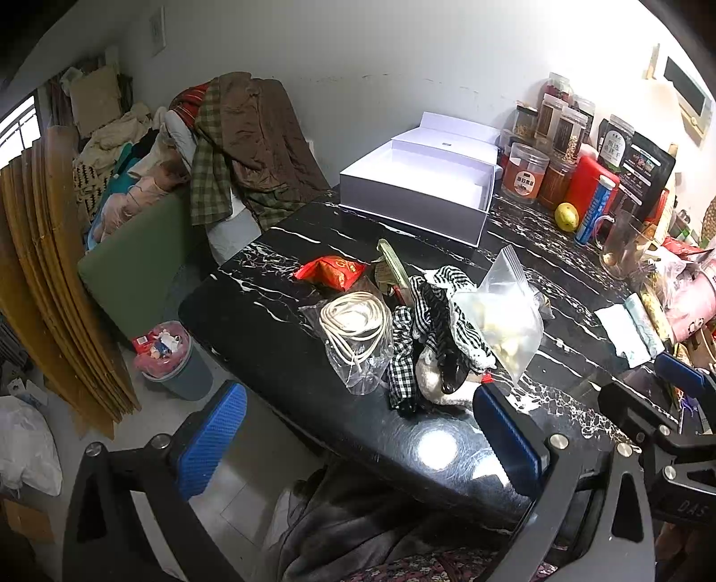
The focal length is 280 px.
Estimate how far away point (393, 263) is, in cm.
26.1
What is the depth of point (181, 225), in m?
0.855
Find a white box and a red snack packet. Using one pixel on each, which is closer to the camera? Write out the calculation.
White box: at (431, 178), depth ~ 49.5 cm
Red snack packet: at (339, 273), depth ~ 28.3 cm
Compare the depths: 28.3 < 49.5
Closer: red snack packet
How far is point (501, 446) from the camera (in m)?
0.080
